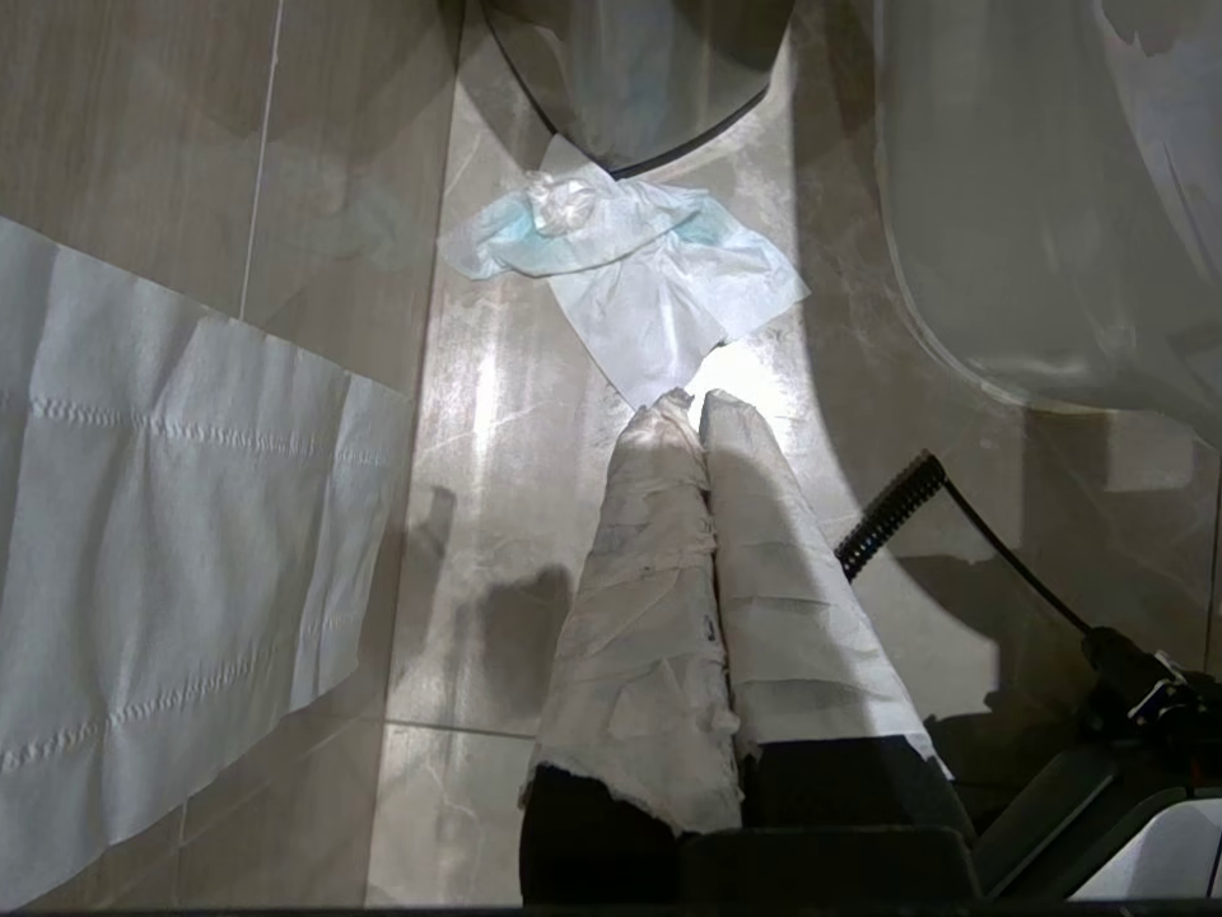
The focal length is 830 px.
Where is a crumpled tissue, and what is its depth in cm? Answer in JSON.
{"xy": [626, 273], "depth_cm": 64.1}
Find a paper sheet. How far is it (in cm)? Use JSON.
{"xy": [54, 510], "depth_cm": 13.0}
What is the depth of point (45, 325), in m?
0.12
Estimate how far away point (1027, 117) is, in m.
0.45
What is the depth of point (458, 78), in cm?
66.7
